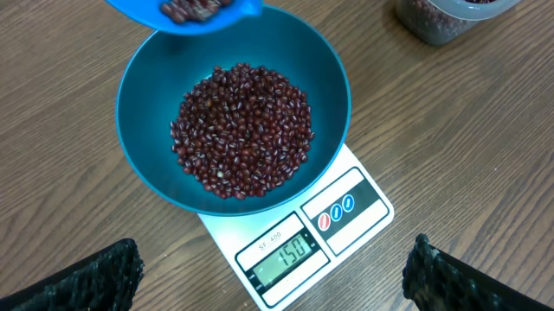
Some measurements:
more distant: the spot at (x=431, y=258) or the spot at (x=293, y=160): The spot at (x=293, y=160)
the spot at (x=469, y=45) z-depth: 337 mm
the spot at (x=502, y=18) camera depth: 348 mm
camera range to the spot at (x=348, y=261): 268 mm
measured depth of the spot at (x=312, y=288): 261 mm
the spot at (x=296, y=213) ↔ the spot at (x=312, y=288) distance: 71 mm
